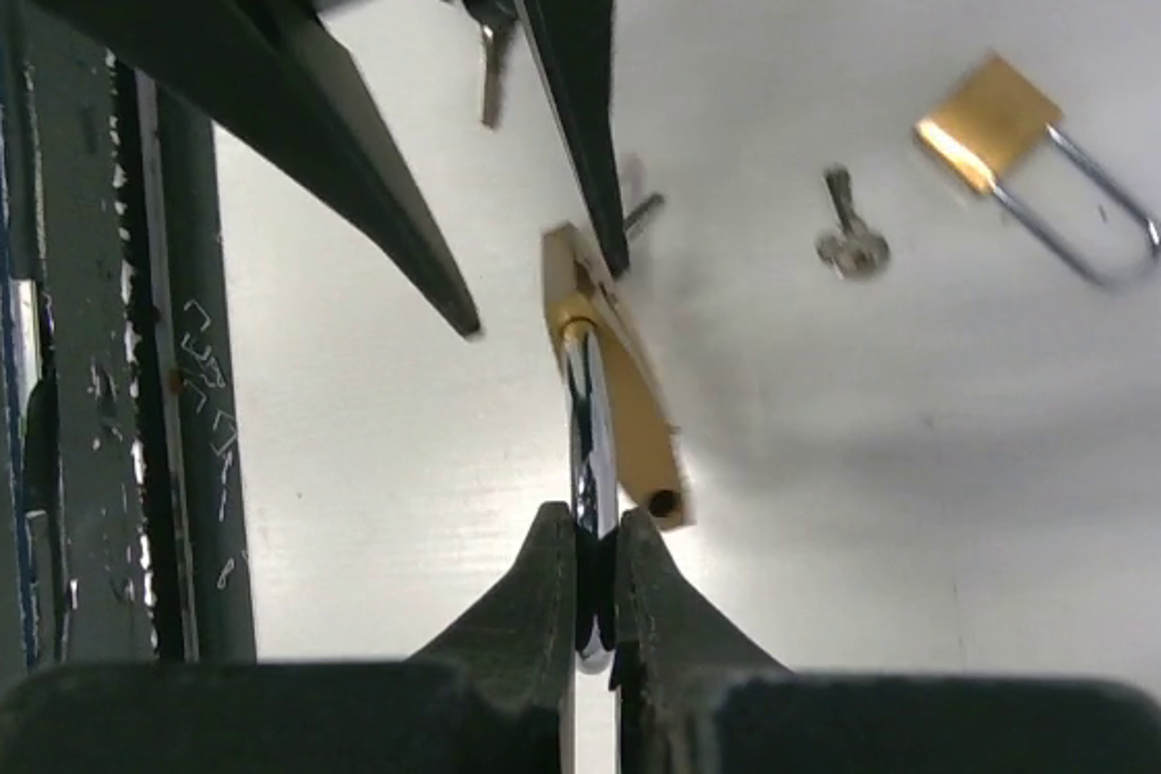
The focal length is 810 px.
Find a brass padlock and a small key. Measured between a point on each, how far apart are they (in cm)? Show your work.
Brass padlock: pixel (996, 116), depth ≈ 21.8 cm
Small key: pixel (857, 253), depth ≈ 23.6 cm
Gap in the image plane ≈ 4.7 cm
Depth gap = 23.6 - 21.8 = 1.8 cm
Distance = sqrt(gap in the image plane^2 + depth gap^2) = sqrt(4.7^2 + 1.8^2) = 5.0 cm
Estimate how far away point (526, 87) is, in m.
0.269
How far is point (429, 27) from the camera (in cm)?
28.0
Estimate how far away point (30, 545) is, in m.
0.322
